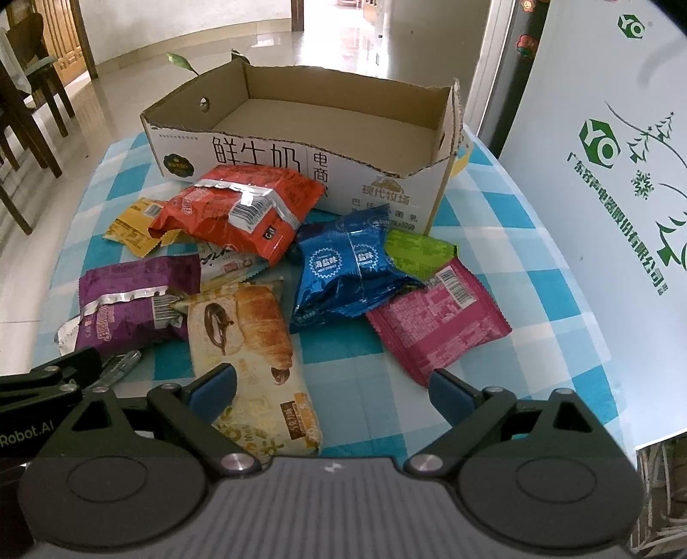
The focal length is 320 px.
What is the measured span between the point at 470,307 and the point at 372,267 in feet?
0.255

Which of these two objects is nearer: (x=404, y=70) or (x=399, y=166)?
(x=399, y=166)

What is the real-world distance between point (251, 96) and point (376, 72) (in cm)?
128.5

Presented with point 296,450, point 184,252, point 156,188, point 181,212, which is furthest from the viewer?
point 156,188

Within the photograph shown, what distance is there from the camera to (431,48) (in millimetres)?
462

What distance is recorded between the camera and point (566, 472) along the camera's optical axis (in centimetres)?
4.3

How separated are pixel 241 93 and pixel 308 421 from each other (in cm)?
41.0

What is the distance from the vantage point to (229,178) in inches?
8.33

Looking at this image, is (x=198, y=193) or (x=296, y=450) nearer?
(x=296, y=450)

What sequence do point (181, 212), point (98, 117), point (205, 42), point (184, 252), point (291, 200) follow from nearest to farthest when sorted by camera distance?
point (181, 212)
point (291, 200)
point (184, 252)
point (98, 117)
point (205, 42)

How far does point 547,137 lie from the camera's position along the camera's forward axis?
340 mm

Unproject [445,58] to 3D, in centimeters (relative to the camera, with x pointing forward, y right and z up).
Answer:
(43.1, 19.8, 42.2)

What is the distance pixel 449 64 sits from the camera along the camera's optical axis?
426mm

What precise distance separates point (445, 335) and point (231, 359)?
0.131 meters

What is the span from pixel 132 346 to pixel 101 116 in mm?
1644

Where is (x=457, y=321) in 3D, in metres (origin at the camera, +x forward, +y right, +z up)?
(0.201, 0.082, -0.018)

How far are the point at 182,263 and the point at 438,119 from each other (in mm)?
325

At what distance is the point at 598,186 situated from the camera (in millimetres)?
270

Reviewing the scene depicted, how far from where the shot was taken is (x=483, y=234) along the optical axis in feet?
0.938

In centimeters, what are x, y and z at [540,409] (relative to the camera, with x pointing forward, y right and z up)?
(7.1, 5.7, -3.2)

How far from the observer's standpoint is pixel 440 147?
0.274m

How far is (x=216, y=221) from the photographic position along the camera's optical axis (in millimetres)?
186

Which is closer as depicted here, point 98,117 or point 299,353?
point 299,353
